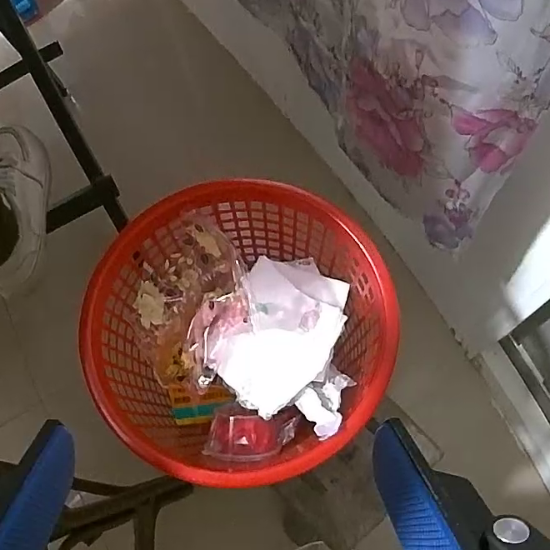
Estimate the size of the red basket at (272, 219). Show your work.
Actual size ≈ 21.0 cm
Edge pixels: (101, 415), (376, 250)
Apparent size = √((376 - 101)² + (415 - 250)²) = 321 px
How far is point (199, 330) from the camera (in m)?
0.351
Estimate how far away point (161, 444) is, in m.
0.330
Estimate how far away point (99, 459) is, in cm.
71.8
